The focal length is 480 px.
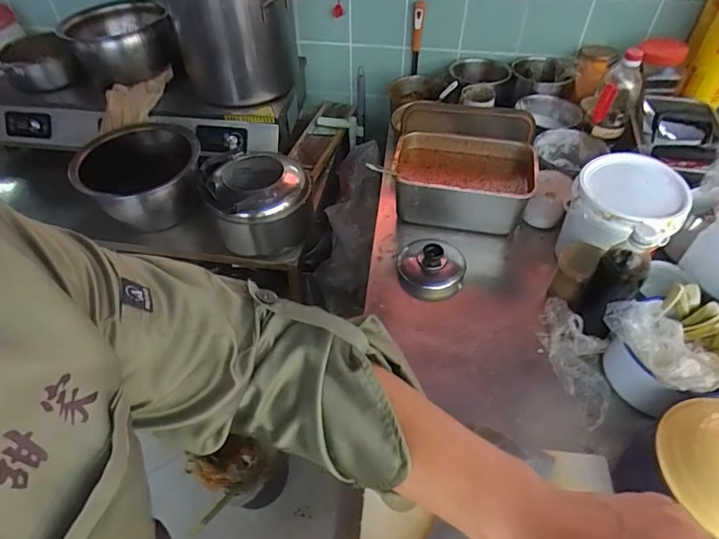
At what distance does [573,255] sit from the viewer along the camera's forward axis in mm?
821

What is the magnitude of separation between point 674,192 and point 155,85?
1182 mm

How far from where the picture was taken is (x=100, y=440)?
21.8 cm

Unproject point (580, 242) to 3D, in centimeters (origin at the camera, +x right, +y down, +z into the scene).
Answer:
(37.7, -4.6, 83.9)

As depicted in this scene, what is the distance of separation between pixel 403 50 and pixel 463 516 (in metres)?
1.112

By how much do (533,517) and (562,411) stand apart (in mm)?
513

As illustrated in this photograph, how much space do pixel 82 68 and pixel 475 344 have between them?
3.833 ft

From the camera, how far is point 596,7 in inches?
40.95

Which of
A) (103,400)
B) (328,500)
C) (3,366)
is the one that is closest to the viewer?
(3,366)

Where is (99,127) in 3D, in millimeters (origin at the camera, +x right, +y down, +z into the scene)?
(-665, -364, 1212)

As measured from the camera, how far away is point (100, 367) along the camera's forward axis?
0.740 feet

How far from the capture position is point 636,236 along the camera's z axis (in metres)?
0.660

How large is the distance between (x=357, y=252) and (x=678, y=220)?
2.314 feet

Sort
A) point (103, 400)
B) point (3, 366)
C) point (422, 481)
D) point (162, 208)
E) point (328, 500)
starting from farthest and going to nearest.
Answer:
point (328, 500) → point (162, 208) → point (422, 481) → point (103, 400) → point (3, 366)

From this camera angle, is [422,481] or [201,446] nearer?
[422,481]

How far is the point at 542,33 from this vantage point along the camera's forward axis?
1102 millimetres

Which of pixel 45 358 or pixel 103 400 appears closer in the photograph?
pixel 45 358

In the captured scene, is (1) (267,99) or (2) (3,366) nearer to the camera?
(2) (3,366)

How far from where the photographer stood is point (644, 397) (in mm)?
712

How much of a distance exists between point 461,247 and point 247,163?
520 mm

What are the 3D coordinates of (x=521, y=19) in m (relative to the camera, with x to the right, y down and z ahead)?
(0.356, -0.552, 1.078)

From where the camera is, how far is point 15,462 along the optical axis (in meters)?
0.191

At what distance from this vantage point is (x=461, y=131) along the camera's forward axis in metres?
0.982
